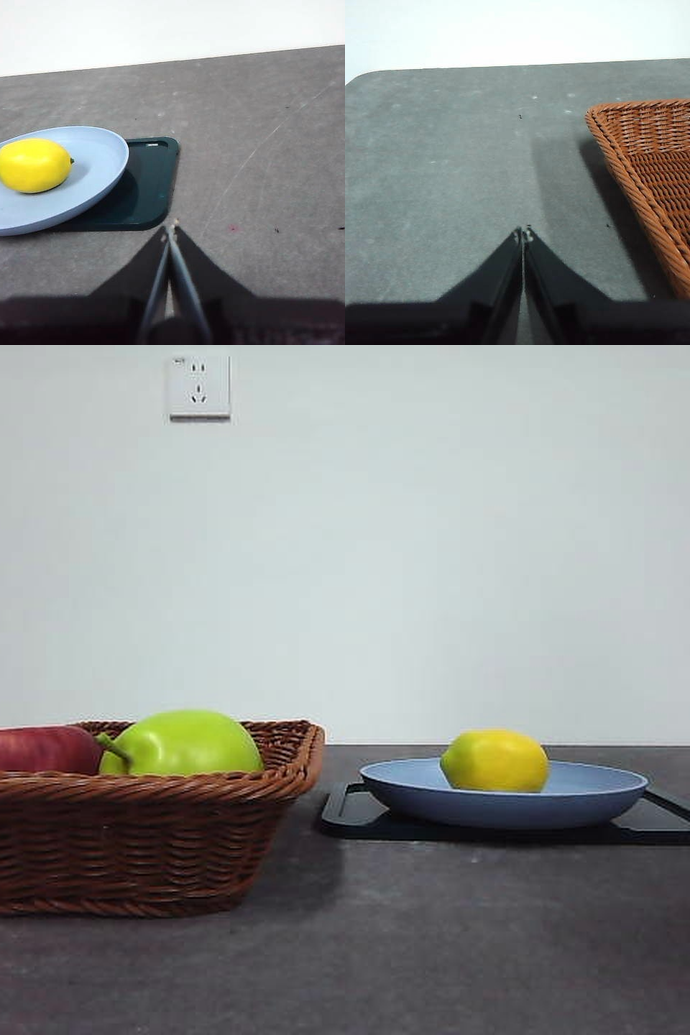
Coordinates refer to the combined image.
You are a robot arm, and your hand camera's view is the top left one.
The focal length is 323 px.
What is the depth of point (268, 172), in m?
0.35
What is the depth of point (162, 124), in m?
0.47
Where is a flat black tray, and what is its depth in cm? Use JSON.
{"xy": [143, 190], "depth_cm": 34.2}
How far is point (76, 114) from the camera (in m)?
0.54
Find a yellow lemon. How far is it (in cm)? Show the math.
Position in the image: (31, 166)
Endpoints: (32, 137), (32, 192)
Size in the image = 192 - 137 = 55 px
Physical size ≈ 5.8 cm
Depth = focal length × physical size / size in the image = 323 × 5.8 / 55 = 34.1 cm
